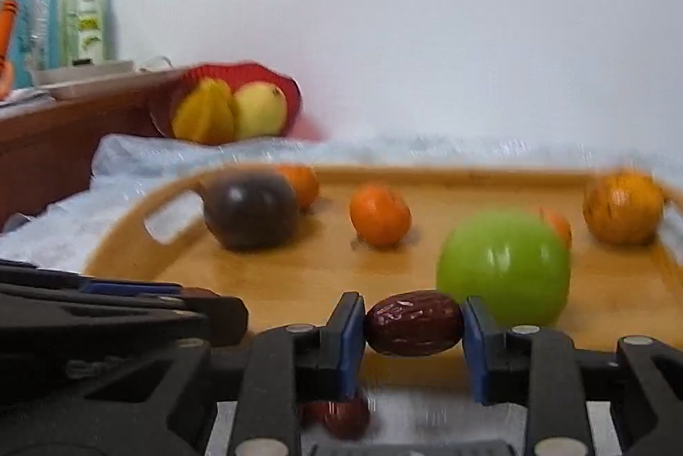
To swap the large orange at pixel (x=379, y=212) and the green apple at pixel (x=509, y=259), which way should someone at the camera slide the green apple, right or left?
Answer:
left
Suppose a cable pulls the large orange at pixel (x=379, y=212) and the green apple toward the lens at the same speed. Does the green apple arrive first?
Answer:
yes
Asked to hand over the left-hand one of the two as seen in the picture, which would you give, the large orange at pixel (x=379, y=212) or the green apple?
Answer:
the large orange
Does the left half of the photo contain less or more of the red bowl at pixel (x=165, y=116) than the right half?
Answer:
more
